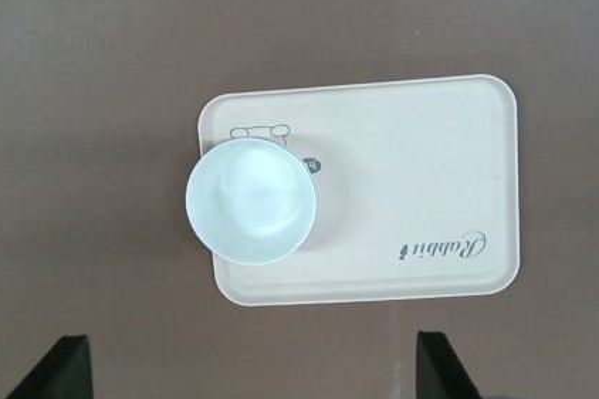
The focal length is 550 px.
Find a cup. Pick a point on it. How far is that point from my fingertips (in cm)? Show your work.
Where the fingertips would meet: at (256, 343), depth ≈ 16.4 cm
Cup: at (250, 192), depth ≈ 54.3 cm
Forward = object depth − fingertip depth = 54.3 − 16.4 = 37.9 cm
Right of the fingertips ≈ -3.0 cm
Down from the fingertips ≈ -0.6 cm
Distance = √(forward² + right² + down²) = √(37.9² + (-3.0)² + (-0.6)²) = 38.0 cm
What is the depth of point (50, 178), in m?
0.58
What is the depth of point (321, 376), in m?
0.59
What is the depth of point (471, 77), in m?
0.52
